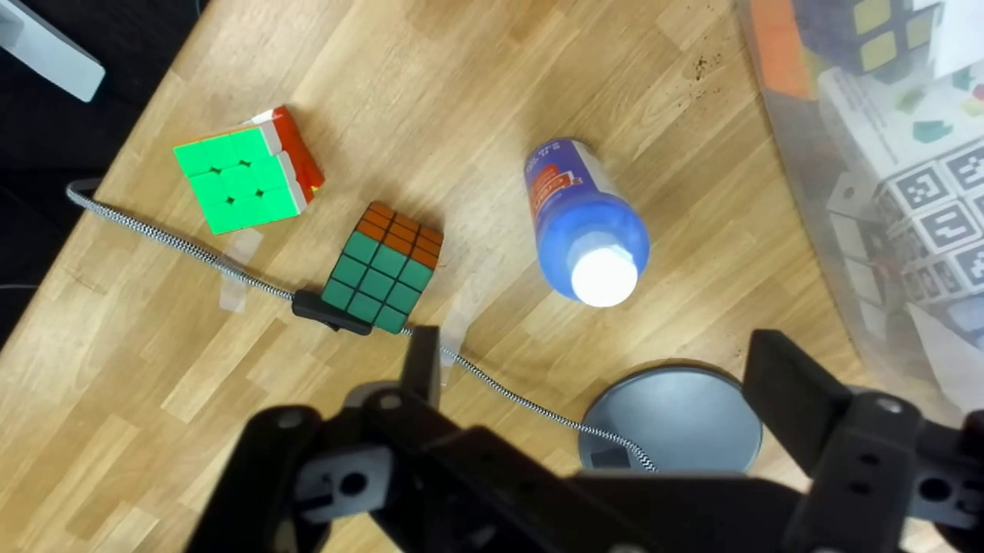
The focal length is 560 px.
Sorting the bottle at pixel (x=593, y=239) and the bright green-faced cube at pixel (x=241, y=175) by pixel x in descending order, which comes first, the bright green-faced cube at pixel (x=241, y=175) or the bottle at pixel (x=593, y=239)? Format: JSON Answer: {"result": "the bottle"}
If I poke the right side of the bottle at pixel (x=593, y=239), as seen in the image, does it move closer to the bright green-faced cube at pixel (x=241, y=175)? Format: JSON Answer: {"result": "yes"}
